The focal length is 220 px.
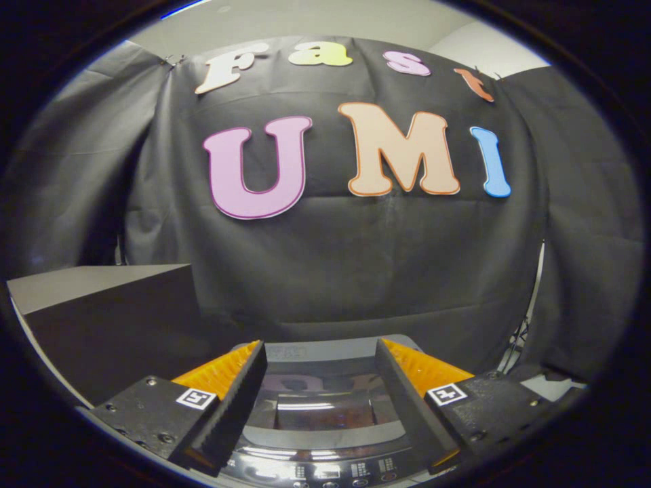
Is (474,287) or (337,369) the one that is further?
(474,287)

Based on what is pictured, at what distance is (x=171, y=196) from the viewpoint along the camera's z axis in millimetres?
527

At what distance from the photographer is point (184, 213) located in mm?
539

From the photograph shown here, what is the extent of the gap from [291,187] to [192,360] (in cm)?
47.7

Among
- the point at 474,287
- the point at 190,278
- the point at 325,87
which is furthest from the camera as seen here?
the point at 474,287

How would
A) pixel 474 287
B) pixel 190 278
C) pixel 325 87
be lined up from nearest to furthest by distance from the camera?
pixel 190 278 < pixel 325 87 < pixel 474 287

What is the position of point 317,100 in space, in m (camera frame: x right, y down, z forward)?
(-0.021, -0.456, 0.492)

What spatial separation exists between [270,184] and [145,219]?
416 mm

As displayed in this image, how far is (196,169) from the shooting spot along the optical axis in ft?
1.716

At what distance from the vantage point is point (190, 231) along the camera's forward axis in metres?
0.547

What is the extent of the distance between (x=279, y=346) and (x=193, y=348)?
0.543ft

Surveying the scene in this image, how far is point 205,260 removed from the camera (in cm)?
55.9

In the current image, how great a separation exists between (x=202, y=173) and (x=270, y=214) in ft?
0.837

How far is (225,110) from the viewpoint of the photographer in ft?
1.620

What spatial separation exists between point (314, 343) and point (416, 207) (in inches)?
17.23

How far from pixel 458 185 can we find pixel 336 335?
59.9 cm

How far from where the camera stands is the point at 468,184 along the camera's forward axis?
52.9 centimetres

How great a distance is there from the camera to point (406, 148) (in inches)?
19.62

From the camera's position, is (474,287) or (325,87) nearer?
(325,87)

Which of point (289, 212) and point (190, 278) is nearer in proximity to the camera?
point (190, 278)

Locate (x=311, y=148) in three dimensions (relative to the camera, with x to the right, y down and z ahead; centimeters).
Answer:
(-3.4, -27.4, 50.8)

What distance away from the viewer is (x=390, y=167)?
505 mm

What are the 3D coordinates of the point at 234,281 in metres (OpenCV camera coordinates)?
(-0.251, 0.117, 0.568)
